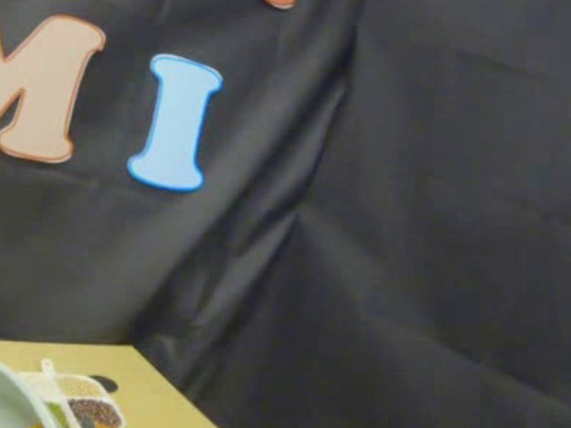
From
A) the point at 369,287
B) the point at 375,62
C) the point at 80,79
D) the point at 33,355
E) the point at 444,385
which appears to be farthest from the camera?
the point at 375,62

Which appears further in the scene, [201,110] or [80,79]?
[201,110]

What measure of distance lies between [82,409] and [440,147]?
104.4 centimetres

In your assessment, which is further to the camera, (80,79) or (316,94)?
(316,94)

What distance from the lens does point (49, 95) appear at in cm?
78.0

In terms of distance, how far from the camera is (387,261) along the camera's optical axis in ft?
3.80

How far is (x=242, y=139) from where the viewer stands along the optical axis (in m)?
1.12

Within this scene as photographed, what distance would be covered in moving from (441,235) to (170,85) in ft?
2.41

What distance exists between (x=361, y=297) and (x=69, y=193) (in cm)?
73.6

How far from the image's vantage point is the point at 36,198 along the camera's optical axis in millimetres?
792

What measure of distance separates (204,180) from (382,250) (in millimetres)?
482

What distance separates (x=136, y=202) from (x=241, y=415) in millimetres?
715

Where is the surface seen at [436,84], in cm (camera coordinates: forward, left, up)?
(122.2, -45.1, 39.1)

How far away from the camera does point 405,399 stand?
102.2cm

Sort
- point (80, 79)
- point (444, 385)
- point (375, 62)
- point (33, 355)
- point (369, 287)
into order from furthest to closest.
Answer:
point (375, 62)
point (369, 287)
point (444, 385)
point (80, 79)
point (33, 355)

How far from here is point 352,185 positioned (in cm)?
126.0

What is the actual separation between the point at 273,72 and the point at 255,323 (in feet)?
2.45

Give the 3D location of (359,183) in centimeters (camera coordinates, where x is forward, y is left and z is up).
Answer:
(125.0, -20.3, 9.0)

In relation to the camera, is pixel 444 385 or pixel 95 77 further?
pixel 444 385

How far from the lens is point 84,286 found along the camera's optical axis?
2.907 feet

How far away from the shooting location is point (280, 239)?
4.141 ft

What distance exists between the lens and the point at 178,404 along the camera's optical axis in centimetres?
73.6

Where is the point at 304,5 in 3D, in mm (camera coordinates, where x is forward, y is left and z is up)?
(1252, -117, 669)
